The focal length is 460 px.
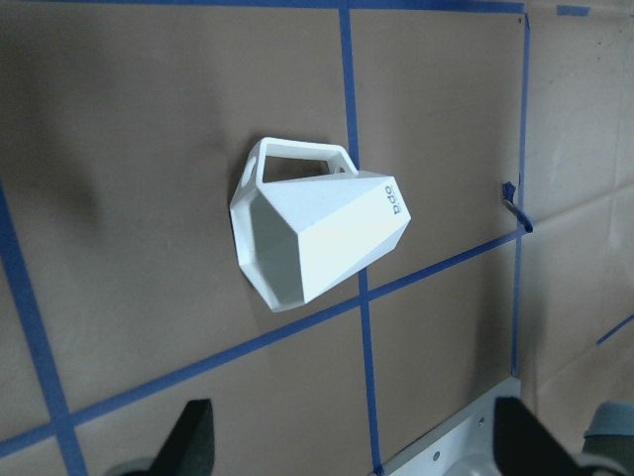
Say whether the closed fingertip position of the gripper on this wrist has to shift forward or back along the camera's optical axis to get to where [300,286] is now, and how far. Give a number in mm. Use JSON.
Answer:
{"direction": "forward", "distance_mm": 108}

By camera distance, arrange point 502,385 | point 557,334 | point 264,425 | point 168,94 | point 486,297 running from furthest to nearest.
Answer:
1. point 557,334
2. point 502,385
3. point 486,297
4. point 264,425
5. point 168,94

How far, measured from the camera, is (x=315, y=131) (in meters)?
0.341

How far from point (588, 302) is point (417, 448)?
389 millimetres

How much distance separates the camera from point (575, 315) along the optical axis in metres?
0.672

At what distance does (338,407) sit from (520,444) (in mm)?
304

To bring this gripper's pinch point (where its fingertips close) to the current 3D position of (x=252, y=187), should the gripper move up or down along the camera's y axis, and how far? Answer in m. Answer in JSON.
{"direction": "up", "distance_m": 0.089}

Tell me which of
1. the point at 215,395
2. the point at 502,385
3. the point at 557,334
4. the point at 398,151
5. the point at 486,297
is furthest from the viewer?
the point at 557,334

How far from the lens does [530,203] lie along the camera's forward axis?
540 millimetres

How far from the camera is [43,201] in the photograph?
0.246m

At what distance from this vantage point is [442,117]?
1.383 ft

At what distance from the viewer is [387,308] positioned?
1.398ft

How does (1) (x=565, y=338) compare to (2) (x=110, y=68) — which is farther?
(1) (x=565, y=338)

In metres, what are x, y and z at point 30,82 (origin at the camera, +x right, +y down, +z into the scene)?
(-0.148, -0.079, 0.232)

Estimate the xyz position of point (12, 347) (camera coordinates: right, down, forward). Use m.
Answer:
(-0.169, 0.060, 0.250)

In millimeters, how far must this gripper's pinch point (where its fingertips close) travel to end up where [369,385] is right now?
284

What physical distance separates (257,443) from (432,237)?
24.2cm

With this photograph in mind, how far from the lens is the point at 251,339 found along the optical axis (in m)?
0.341

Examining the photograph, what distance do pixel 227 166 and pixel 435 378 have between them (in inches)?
13.01

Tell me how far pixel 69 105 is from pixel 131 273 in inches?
3.97

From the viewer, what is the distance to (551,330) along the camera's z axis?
63.6 centimetres

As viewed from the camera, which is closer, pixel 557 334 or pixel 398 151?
pixel 398 151

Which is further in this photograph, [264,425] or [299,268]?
[264,425]

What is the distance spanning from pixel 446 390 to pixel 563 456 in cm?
42.3

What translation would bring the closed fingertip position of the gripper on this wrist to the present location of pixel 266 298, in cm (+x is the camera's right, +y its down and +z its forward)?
(-4.9, -1.7, 15.0)

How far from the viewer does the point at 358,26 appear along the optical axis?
346 mm

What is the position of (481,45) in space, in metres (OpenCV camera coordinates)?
(0.153, -0.182, 0.435)
